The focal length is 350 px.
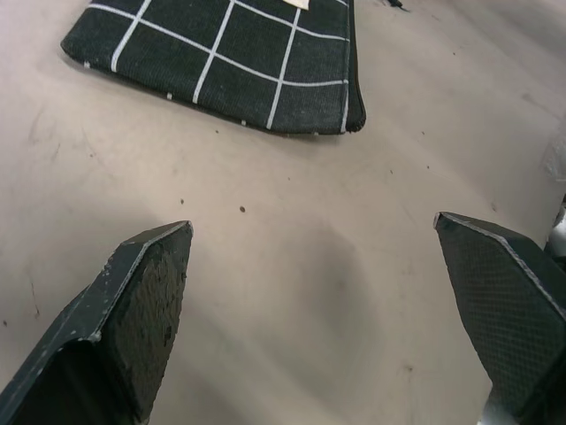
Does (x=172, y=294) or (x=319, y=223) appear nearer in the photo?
(x=172, y=294)

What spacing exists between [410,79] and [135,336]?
19.6 centimetres

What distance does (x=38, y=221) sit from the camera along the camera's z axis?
0.11 m

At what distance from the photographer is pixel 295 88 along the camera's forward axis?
0.16m

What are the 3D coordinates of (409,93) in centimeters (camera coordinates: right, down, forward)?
(7.0, -6.6, 19.3)

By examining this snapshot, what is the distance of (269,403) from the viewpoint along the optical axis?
0.340 feet

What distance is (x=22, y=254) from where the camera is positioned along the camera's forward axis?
0.10 m

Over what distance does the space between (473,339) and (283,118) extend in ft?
0.35

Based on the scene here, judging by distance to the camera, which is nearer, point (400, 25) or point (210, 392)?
point (210, 392)

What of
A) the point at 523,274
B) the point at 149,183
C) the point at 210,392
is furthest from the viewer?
the point at 149,183

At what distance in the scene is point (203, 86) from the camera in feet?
0.46

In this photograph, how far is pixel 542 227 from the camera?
176 mm

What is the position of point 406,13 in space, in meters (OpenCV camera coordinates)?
(0.082, -0.133, 0.231)

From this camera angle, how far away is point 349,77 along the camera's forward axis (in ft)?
0.55

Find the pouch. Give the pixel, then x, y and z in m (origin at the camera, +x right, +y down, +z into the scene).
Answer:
[230, 62], at (-0.023, -0.065, 0.151)

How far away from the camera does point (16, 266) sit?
100 millimetres

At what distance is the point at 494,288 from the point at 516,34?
10.89 inches

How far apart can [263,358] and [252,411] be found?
0.01m
